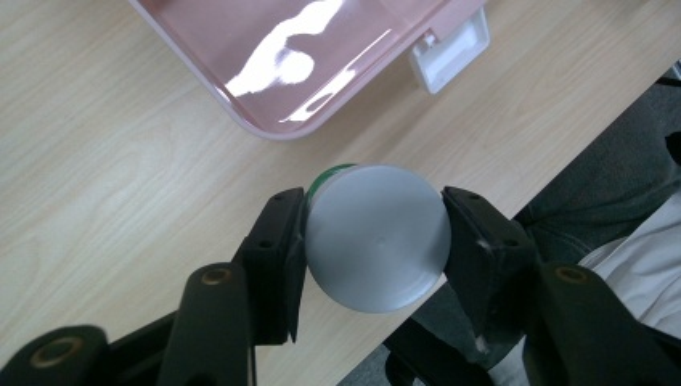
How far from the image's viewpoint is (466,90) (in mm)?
299

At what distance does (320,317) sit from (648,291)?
0.370 m

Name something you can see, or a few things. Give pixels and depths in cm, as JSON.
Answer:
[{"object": "grey-capped bottle", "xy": [375, 237], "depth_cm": 8.8}]

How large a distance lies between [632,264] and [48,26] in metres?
0.593

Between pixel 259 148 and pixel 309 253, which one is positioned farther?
pixel 259 148

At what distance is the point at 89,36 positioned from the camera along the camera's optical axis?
241 millimetres

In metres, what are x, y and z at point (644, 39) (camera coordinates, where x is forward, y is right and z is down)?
(0.328, 0.290, -0.145)

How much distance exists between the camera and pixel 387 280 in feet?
0.292

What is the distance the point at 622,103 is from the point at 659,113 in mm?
167

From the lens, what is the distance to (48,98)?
241 mm

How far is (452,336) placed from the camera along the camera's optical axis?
0.470m

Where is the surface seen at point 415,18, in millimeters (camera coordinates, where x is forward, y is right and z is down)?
(281, 62, -141)

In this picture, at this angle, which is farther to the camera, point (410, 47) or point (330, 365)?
point (330, 365)

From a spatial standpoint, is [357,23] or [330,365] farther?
[330,365]

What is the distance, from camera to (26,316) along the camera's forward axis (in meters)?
0.255

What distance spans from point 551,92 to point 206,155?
12.07 inches

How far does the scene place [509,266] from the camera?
0.071m

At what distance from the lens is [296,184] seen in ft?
0.926
